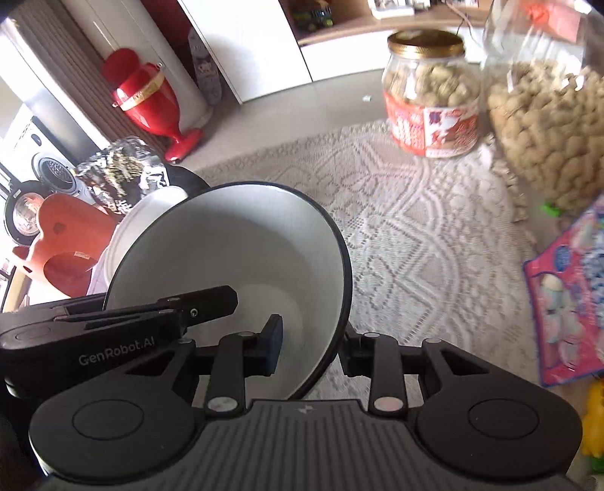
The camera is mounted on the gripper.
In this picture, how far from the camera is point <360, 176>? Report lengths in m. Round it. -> 0.33 m
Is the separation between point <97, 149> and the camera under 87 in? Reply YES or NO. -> YES
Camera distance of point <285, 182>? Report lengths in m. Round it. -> 0.37 m
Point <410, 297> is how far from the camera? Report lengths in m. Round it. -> 0.24 m
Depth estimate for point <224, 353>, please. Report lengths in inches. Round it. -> 3 in
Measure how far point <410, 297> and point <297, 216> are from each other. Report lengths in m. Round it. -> 0.15 m
